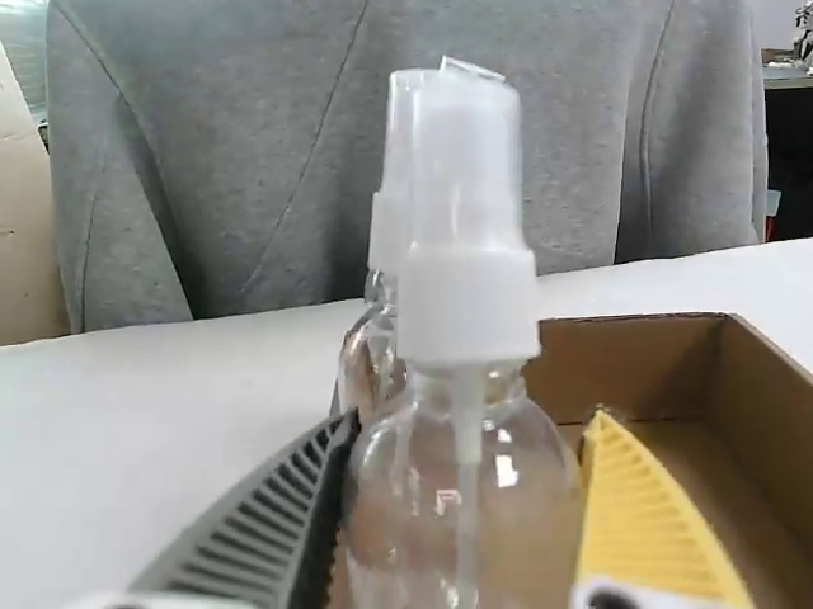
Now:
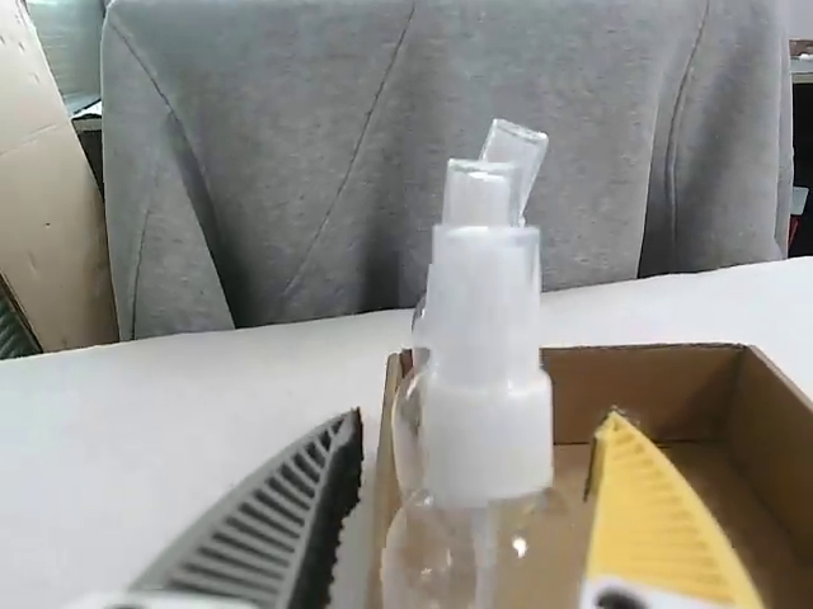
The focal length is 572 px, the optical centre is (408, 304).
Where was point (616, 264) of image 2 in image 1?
[591, 250]
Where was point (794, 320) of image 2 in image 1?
[773, 304]
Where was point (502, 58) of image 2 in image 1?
[467, 37]
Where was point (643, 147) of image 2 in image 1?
[614, 132]
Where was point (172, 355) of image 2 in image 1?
[122, 353]
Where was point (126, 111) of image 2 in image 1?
[70, 92]
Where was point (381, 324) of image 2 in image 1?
[347, 317]
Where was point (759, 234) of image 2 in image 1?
[734, 224]
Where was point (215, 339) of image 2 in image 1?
[170, 330]
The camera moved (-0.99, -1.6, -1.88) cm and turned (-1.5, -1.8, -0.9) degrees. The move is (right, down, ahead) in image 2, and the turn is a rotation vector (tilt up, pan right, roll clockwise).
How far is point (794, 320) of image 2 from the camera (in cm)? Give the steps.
Match in image 1: (773, 304)
Lens distortion: small
Without the rotation = (773, 304) rotated by (1.5, 1.8, 0.9) degrees = (799, 295)
Parallax in y = 295 - 320 = -25 px
Pixels from centre = 295 - 304 = -9 px
Depth = (focal length * move down - pixels from centre * move ahead) / parallax = (572 * (-1.6) - (-9) * (-1.88)) / (-25) = (-915.2 - 16.92) / (-25) = -932.12 / (-25) = 37.3 cm
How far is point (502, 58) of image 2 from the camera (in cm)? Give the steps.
Match in image 1: (467, 37)
Lens distortion: small
Without the rotation = (467, 37) rotated by (1.5, 1.8, 0.9) degrees = (490, 19)
Parallax in y = 19 - 58 = -39 px
Pixels from centre = 19 - 304 = -285 px
Depth = (focal length * move down - pixels from centre * move ahead) / parallax = (572 * (-1.6) - (-285) * (-1.88)) / (-39) = (-915.2 - 535.8) / (-39) = -1451 / (-39) = 37.2 cm
